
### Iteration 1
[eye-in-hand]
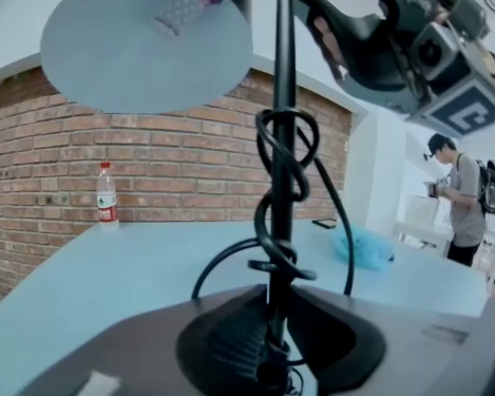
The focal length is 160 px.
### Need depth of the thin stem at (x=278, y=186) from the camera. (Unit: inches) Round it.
3 in

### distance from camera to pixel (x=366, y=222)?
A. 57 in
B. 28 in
B. 28 in

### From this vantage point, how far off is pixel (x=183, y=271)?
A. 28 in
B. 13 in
B. 13 in


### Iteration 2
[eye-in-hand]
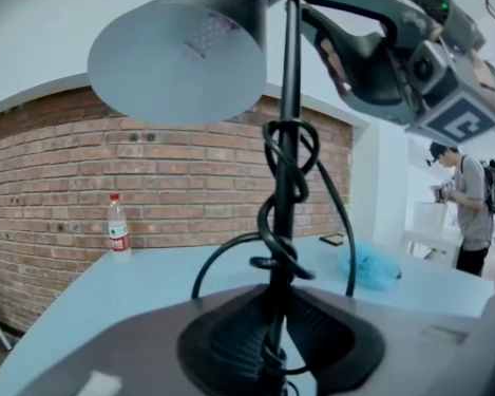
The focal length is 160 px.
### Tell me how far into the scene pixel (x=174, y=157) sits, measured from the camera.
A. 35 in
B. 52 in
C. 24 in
C. 24 in

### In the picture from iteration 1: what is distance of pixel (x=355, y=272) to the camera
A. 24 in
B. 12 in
B. 12 in

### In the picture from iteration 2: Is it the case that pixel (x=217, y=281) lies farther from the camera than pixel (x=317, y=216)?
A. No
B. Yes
A. No

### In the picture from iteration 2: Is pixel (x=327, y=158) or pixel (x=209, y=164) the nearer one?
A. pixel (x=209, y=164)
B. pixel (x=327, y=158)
A. pixel (x=209, y=164)

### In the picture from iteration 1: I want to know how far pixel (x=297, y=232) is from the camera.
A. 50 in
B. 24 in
B. 24 in

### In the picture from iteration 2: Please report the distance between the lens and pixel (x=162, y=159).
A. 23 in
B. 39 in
A. 23 in

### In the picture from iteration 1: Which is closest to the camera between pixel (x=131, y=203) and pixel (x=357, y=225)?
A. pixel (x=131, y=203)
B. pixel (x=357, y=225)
A. pixel (x=131, y=203)

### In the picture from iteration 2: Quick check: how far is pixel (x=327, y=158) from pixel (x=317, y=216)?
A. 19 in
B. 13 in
B. 13 in

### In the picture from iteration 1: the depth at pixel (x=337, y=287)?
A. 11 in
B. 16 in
A. 11 in

